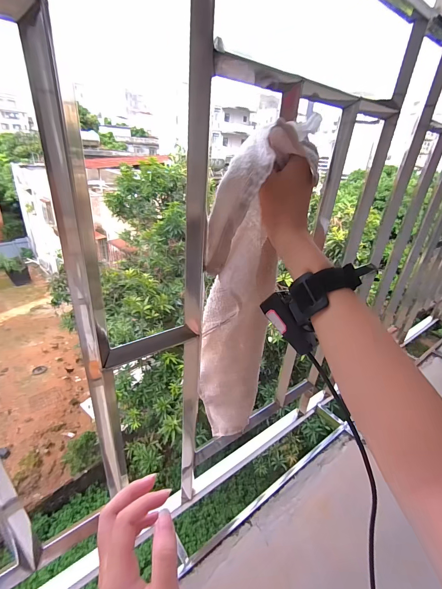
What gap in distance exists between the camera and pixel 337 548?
441 mm

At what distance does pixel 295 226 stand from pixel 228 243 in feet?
0.219

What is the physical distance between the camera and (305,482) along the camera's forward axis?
1.732 feet

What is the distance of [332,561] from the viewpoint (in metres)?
0.428

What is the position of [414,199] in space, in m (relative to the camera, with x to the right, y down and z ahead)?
(0.384, -0.189, 0.566)

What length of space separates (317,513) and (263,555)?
115 mm

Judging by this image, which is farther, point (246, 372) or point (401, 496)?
point (246, 372)

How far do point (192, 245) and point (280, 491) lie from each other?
0.484 m

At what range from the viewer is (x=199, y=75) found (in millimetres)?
214

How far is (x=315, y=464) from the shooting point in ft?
1.844

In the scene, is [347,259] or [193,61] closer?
[193,61]

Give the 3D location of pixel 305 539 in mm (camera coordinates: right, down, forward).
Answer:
(134, 387, 450)

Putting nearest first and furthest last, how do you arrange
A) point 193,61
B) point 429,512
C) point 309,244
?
point 429,512, point 193,61, point 309,244

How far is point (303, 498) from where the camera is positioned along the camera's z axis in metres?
0.502

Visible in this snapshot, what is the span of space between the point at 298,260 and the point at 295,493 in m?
0.461

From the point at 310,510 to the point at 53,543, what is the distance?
1.271ft

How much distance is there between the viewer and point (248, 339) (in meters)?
0.401

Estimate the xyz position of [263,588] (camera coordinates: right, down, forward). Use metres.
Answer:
(0.058, 0.407, 0.395)

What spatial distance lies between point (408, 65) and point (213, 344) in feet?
1.435

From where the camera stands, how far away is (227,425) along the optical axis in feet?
1.569

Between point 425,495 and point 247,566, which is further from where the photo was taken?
point 247,566

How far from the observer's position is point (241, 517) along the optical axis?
47.4 centimetres

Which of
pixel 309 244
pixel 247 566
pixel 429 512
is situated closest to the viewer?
pixel 429 512
